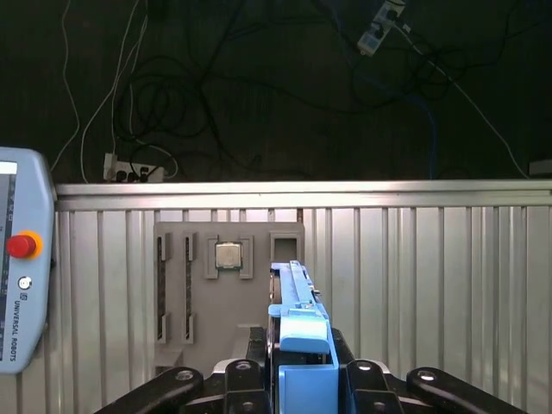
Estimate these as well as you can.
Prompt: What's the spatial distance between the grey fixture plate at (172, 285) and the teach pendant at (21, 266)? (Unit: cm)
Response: 19.2 centimeters

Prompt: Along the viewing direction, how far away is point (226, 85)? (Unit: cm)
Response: 130.3 centimeters

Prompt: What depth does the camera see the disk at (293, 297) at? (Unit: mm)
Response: 165 millimeters

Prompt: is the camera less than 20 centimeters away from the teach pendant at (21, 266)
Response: nope

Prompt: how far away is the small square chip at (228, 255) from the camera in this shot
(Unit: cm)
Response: 45.5 centimeters

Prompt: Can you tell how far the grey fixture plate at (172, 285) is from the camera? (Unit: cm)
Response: 46.5 centimeters

